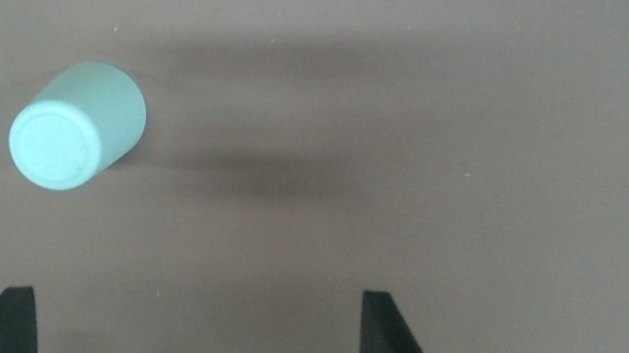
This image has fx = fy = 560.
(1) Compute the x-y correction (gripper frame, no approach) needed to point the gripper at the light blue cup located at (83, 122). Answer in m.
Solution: Left: 0.079 meters / up: 0.030 meters
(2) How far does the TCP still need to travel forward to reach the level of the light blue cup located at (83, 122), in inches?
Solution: Approx. 6.4 inches
